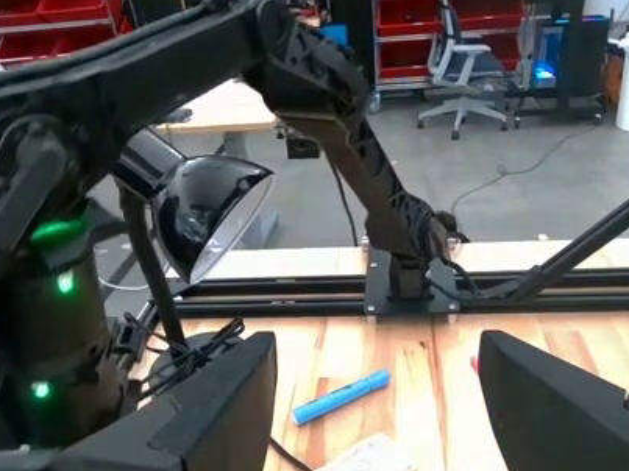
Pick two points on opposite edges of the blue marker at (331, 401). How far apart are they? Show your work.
Real size ≈ 11.7 cm
Opposite edges: (294, 418), (388, 376)
Size in the image = √((388 - 294)² + (418 - 376)²) = 103 px
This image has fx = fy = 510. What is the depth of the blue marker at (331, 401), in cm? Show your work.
Distance = focal length · real size / size in the image = 510 · 11.7 / 103 = 57.9 cm
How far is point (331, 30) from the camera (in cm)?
415.3
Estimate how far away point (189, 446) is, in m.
0.060
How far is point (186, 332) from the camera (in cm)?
70.6
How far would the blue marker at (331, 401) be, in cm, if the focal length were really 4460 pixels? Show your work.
Distance = focal length · real size / size in the image = 4460 · 11.7 / 103 = 506.6 cm
